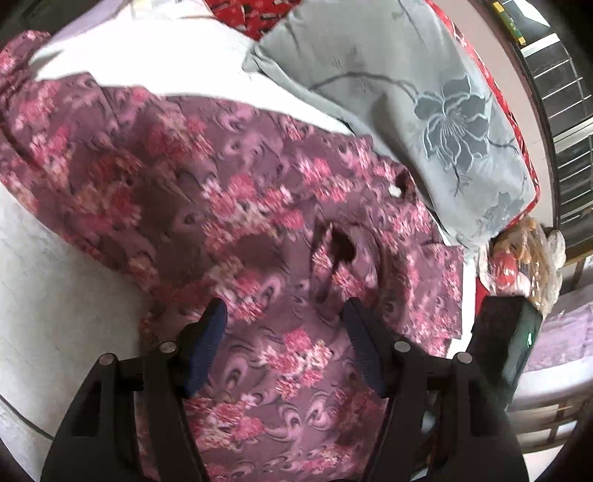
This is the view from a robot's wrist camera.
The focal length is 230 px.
Does the camera see point <287, 54> from a shorter distance than point <238, 184>? Reply YES or NO.

NO

Please estimate how far point <284, 428> lies from point <181, 277>.

0.147 m

How far is point <279, 276> from point <105, 294>?

0.126 m

how far between point <287, 54> and point <238, 184>

0.205 m

Camera distance of point <381, 193>?

0.261 m

Please identify which of point <279, 276> and point <105, 294> is nearest the camera.

point <105, 294>

How much distance separates the camera from point <181, 277>?

0.125 m

